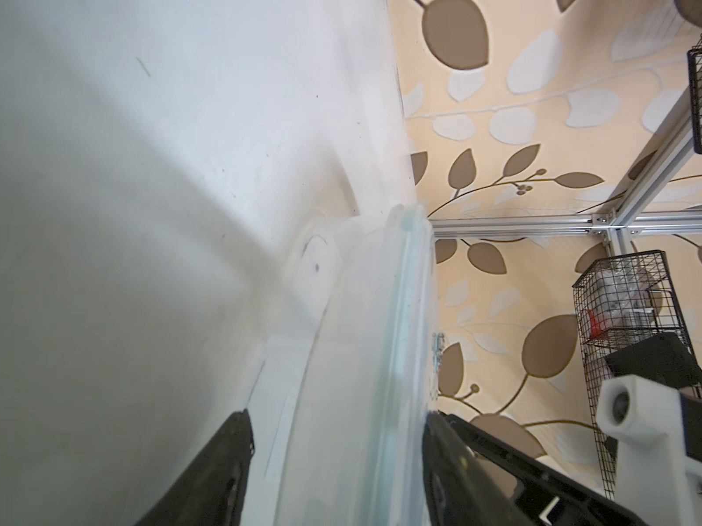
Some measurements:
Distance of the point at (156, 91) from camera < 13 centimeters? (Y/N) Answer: Y
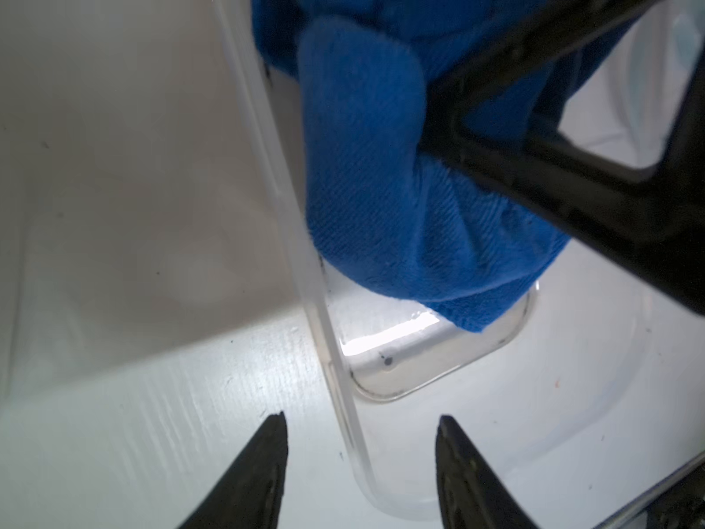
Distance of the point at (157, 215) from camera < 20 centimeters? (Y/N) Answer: Y
